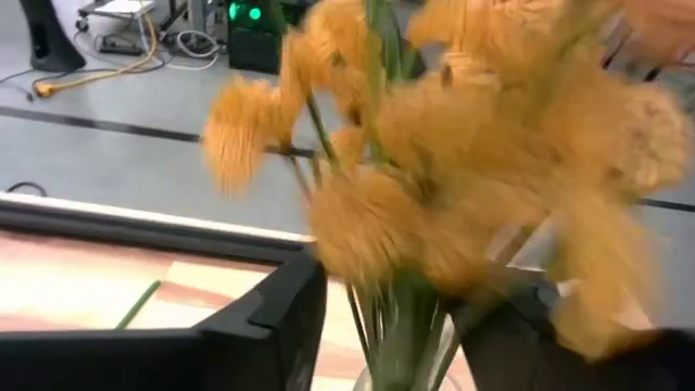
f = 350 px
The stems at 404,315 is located 2.7 cm from the end effector's fingertips.
